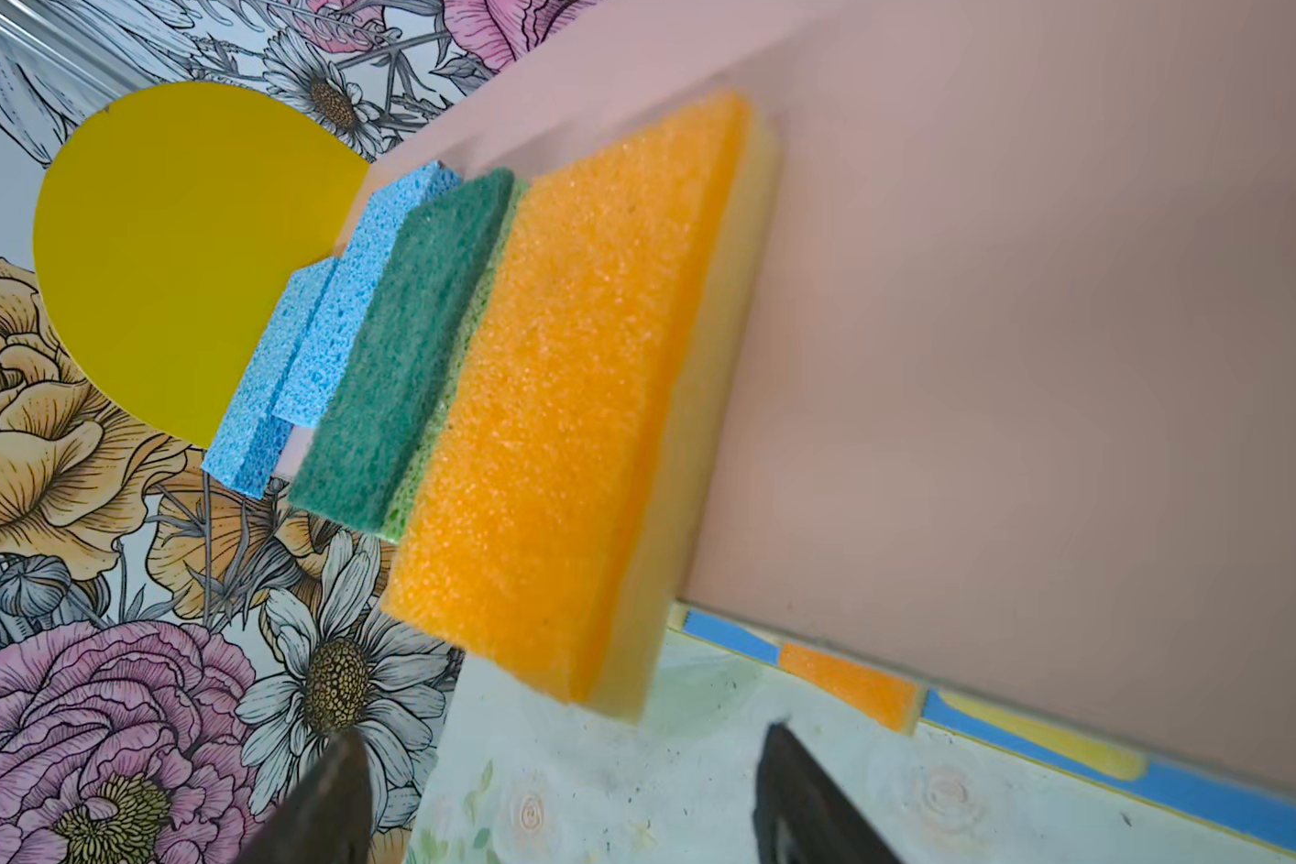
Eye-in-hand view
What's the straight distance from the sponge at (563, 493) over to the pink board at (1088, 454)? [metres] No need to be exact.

0.08

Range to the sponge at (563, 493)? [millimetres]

120

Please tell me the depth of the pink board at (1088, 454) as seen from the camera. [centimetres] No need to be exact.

8

